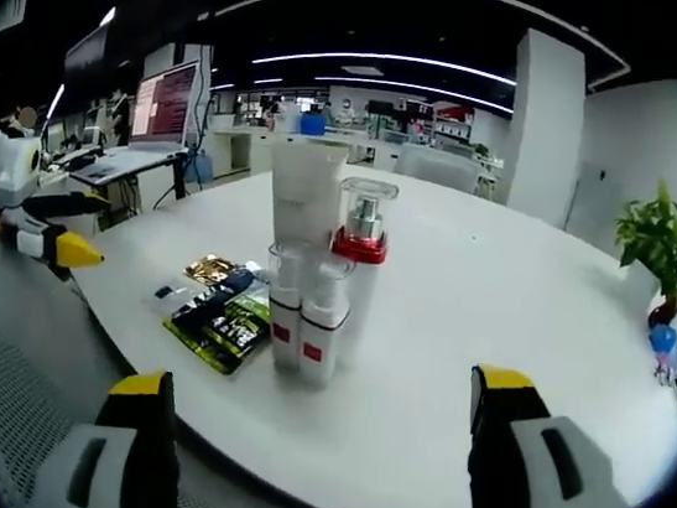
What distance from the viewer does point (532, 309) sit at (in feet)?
1.10

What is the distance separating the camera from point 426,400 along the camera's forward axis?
201 mm

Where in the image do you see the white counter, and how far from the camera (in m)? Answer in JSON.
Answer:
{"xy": [524, 320], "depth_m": 0.312}

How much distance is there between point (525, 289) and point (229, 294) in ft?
1.59

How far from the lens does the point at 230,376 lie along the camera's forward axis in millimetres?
201

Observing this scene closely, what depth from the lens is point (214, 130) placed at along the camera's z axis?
309.5 centimetres

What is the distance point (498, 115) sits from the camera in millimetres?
4118

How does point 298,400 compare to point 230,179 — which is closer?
point 298,400

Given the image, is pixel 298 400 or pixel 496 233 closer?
pixel 298 400

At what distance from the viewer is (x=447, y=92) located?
428.9 centimetres

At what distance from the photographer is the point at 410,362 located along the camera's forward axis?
242 mm

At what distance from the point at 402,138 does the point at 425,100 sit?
2.31m

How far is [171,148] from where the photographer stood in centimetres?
51.7

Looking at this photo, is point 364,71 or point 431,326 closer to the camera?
point 431,326

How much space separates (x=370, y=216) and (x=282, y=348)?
0.416 ft

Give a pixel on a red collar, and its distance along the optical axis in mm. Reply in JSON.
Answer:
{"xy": [362, 252], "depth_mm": 169}

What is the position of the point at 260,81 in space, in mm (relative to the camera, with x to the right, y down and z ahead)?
(-1734, -4012, 4880)

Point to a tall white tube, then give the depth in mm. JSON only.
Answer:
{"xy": [305, 196], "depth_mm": 179}

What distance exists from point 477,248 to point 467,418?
412mm

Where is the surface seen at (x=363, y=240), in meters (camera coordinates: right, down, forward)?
(0.016, -0.009, 0.172)
